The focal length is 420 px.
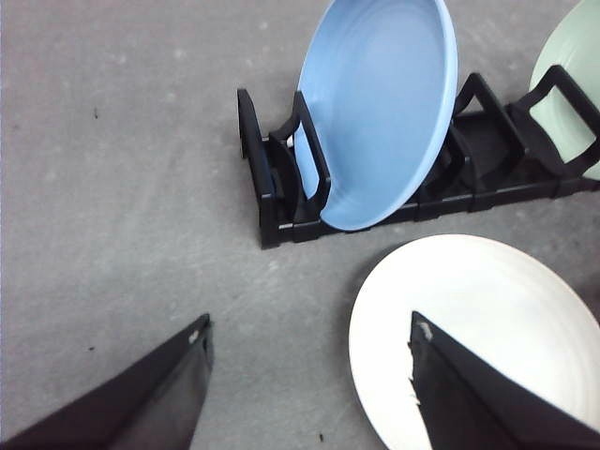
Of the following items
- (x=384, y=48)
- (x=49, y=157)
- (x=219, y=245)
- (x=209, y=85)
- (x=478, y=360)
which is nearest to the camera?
(x=478, y=360)

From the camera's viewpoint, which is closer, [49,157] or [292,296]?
[292,296]

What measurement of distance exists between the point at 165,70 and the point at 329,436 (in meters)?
0.42

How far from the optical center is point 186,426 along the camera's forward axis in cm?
10.2

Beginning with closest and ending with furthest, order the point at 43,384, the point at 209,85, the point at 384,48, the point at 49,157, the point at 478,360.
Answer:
the point at 478,360 → the point at 43,384 → the point at 384,48 → the point at 49,157 → the point at 209,85

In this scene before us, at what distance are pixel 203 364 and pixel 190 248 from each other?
0.28 m

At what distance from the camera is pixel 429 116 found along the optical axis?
0.29 m

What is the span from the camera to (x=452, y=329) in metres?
0.35

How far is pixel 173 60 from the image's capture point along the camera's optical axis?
0.50m

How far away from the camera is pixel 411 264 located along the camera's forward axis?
370 millimetres

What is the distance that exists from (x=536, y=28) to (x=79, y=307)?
659mm

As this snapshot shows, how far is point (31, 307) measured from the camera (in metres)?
0.34

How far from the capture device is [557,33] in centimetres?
45.4

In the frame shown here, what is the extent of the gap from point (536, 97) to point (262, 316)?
0.37 m

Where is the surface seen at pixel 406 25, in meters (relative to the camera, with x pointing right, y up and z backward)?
(0.071, 0.149, -0.322)

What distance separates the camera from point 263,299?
356mm

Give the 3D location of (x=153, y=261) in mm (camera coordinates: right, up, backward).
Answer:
(-136, -31, -365)

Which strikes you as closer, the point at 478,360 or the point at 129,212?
the point at 478,360

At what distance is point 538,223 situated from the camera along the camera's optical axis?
42.3cm

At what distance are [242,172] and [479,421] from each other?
36.9 cm

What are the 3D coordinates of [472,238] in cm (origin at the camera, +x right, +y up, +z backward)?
(14.3, -1.3, -38.3)

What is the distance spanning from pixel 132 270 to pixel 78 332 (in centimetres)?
6.1
